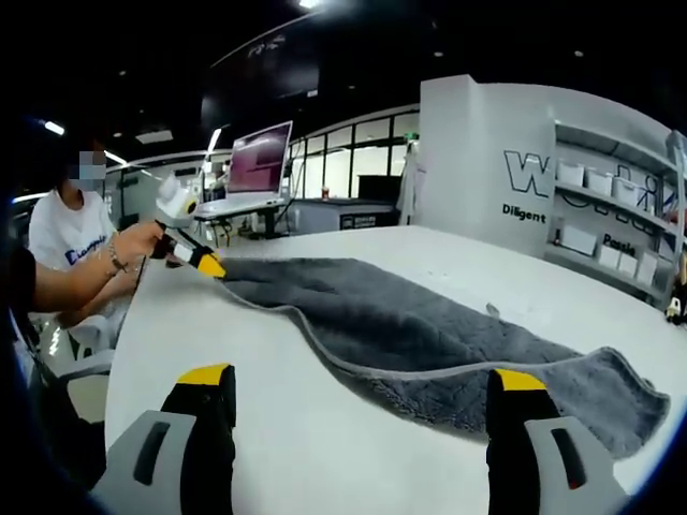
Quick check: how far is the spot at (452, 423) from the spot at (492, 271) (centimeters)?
49.9

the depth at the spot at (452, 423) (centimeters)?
13.9

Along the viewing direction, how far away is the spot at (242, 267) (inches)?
15.2

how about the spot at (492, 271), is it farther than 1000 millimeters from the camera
No

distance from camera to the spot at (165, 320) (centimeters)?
24.0

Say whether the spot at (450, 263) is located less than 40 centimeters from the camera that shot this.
No

